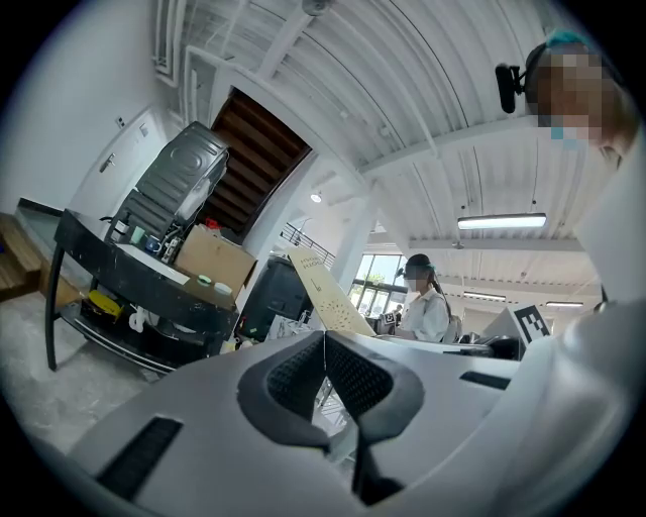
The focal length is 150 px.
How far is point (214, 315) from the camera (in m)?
0.554
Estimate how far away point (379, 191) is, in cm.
206.7
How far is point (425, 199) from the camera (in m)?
1.891
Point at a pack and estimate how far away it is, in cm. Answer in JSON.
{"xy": [329, 299], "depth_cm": 16.6}
